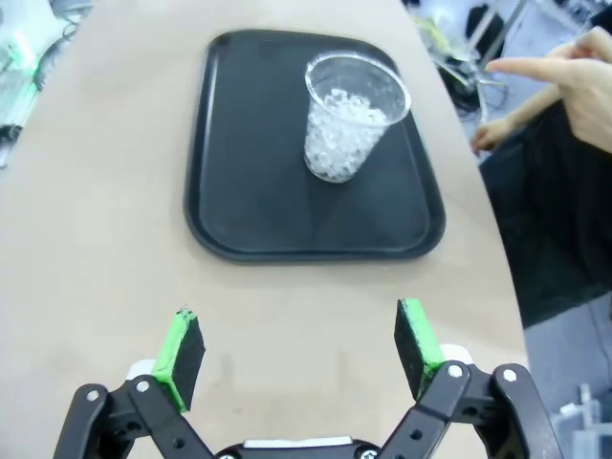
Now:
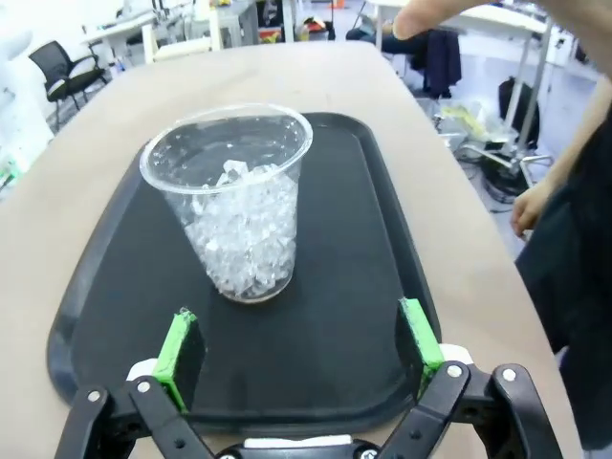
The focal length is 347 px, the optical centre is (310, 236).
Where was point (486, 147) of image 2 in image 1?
[446, 61]
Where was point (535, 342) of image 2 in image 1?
[490, 239]
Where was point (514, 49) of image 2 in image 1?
out of view
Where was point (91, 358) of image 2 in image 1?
[235, 235]
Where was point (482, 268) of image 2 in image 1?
[464, 190]
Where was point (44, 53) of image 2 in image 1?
out of view
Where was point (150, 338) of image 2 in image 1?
[279, 219]
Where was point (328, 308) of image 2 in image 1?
[385, 203]
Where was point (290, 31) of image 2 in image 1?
out of view
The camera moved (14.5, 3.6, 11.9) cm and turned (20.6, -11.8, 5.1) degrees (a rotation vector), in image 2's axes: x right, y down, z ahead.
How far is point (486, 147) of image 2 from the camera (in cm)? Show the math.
In image 1: (446, 61)
Lens distortion: too large to triangulate
Depth ≈ 195.2 cm
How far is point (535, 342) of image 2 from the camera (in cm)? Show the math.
In image 1: (490, 239)
Lens distortion: too large to triangulate
Depth ≈ 18.6 cm
